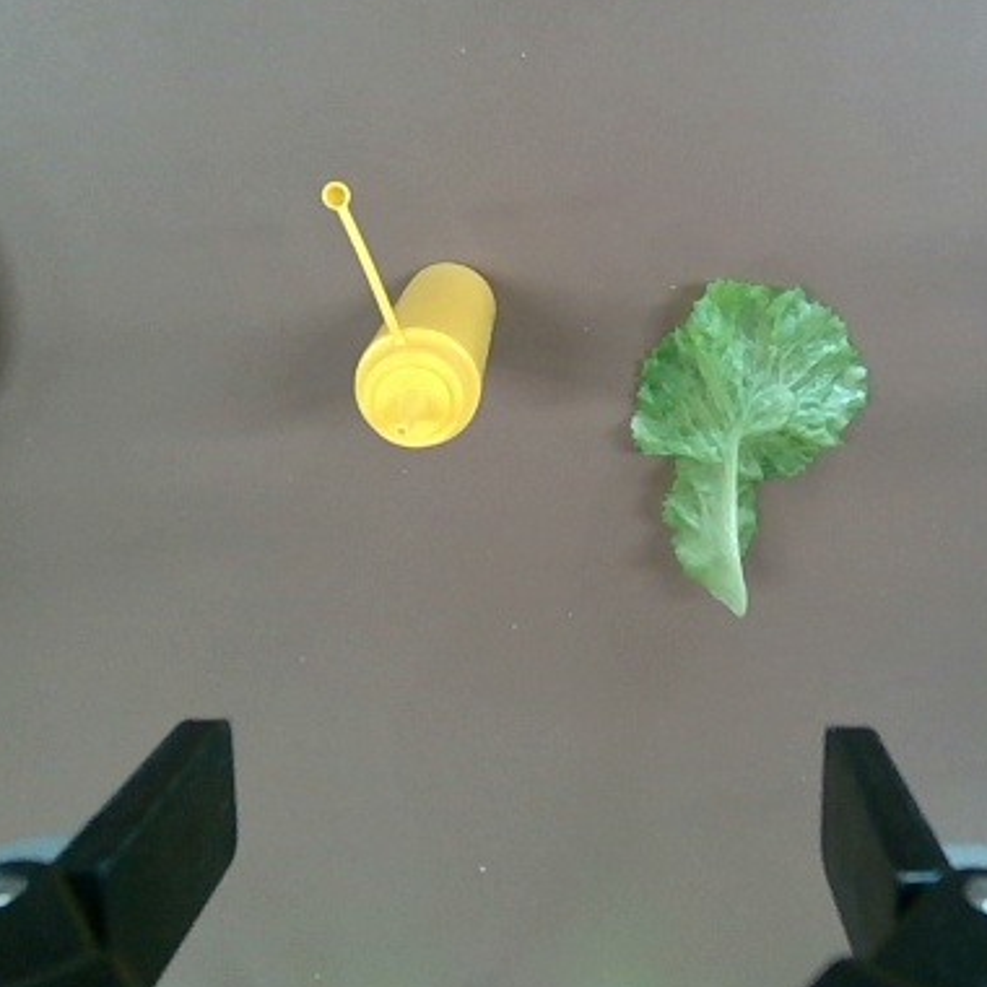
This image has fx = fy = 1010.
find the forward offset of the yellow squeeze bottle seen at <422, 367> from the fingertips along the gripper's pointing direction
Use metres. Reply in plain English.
The axial distance from the jaws to the yellow squeeze bottle seen at <422, 367> is 0.209 m.
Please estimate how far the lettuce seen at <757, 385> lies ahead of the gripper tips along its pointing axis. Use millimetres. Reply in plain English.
In the pointing direction, the distance still to close between the jaws and the lettuce seen at <757, 385> is 352 mm.
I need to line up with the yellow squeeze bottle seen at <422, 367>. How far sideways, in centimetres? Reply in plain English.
Measured sideways from the fingers, the position of the yellow squeeze bottle seen at <422, 367> is 5.3 cm left.
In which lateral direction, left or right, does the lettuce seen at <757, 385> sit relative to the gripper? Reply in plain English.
The lateral correction needed for the lettuce seen at <757, 385> is to the right.
